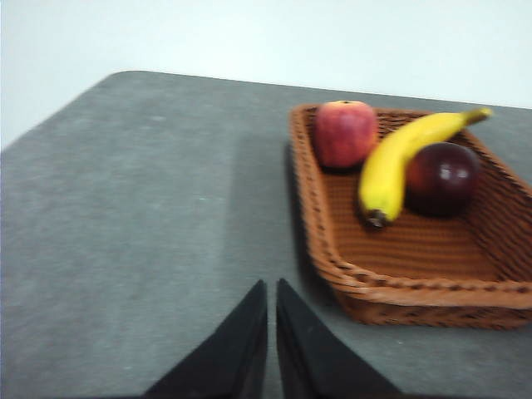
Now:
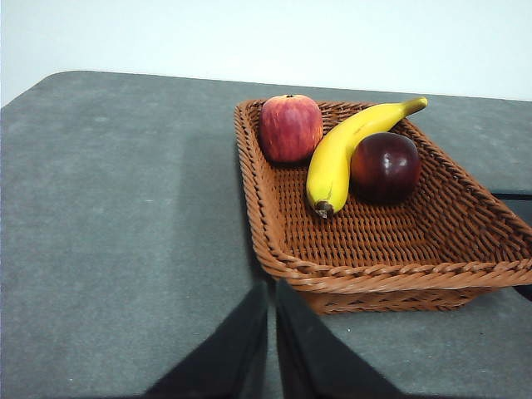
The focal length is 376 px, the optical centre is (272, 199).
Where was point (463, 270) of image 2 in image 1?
[528, 290]
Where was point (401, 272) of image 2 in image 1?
[462, 287]
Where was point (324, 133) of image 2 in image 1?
[378, 140]
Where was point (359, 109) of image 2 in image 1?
[416, 117]
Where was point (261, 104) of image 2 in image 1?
[316, 109]
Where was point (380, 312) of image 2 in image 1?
[433, 327]
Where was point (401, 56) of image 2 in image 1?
[459, 63]
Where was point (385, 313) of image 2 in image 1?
[438, 328]
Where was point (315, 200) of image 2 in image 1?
[368, 208]
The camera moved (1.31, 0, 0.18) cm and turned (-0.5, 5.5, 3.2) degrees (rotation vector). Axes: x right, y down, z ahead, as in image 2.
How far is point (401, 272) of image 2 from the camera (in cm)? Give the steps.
Match in image 1: (462, 287)
Lens distortion: small
Without the rotation = (462, 287) rotated by (0.5, -5.5, -3.2) degrees = (423, 271)
Disparity in x = 423 - 401 = 22 px
Pixels from centre = 423 - 272 = 151 px
Depth = (focal length · move right - pixels from centre · move ahead) / disparity = (376 · 1.31 - 151 · 0.18) / 22 = (492.56 - 27.18) / 22 = 465.38 / 22 = 21.2 cm
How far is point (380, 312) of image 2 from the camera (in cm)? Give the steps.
Match in image 1: (433, 327)
Lens distortion: small
Without the rotation = (433, 327) rotated by (0.5, -5.5, -3.2) degrees = (398, 311)
Disparity in x = 398 - 380 = 18 px
Pixels from centre = 398 - 272 = 126 px
Depth = (focal length · move right - pixels from centre · move ahead) / disparity = (376 · 1.31 - 126 · 0.18) / 18 = (492.56 - 22.68) / 18 = 469.88 / 18 = 26.1 cm
